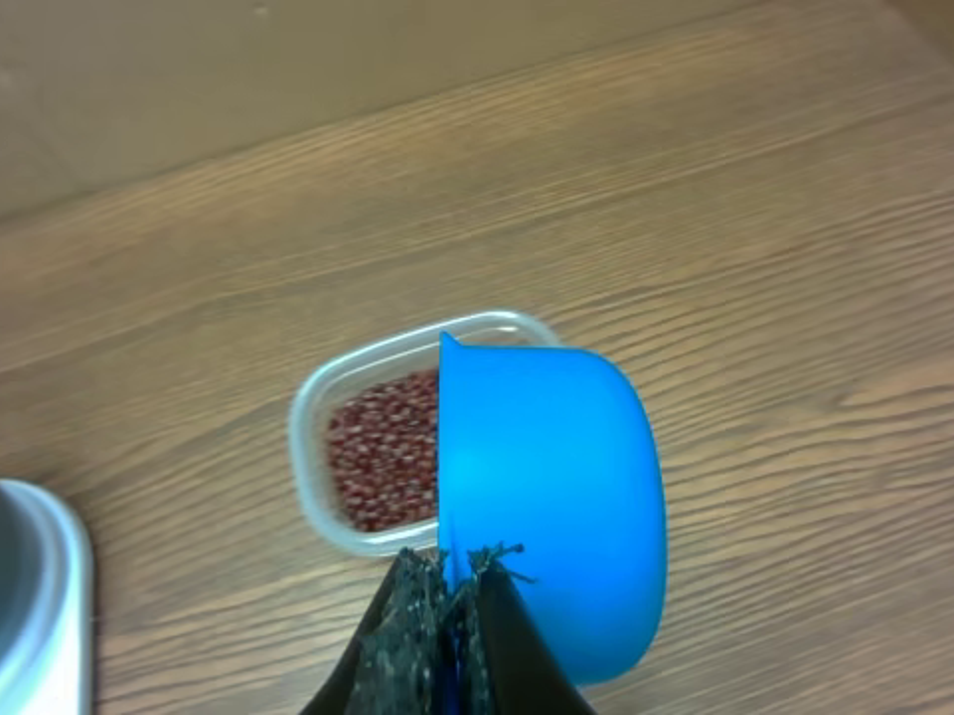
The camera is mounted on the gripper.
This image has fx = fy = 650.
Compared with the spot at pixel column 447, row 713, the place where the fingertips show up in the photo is higher.
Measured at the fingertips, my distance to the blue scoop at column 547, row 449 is 25 mm.
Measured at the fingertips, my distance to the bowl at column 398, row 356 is 290 mm.
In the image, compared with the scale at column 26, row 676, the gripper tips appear higher.
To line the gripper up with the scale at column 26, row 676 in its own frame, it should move 242 mm to the left and 236 mm down.
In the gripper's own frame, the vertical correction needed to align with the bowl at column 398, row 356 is 88 mm down.
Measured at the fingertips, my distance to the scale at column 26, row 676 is 379 mm.
